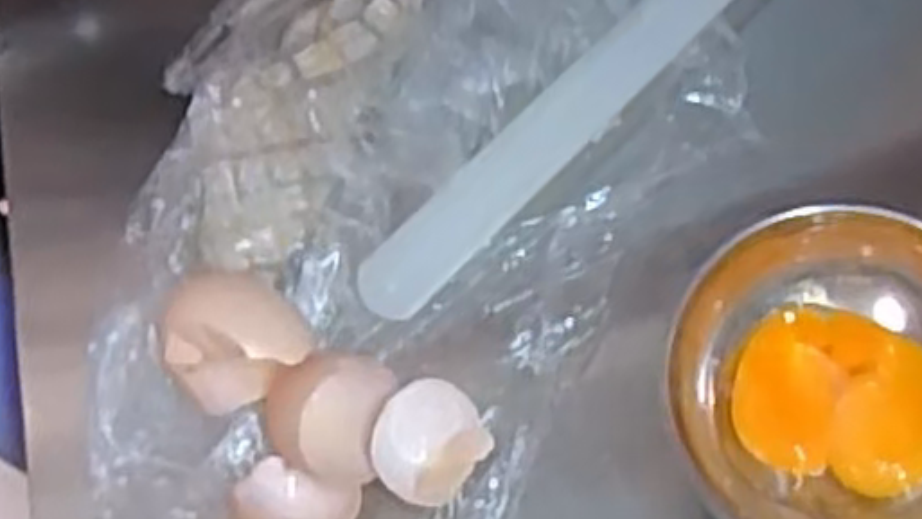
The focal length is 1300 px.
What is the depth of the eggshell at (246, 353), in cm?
43.3
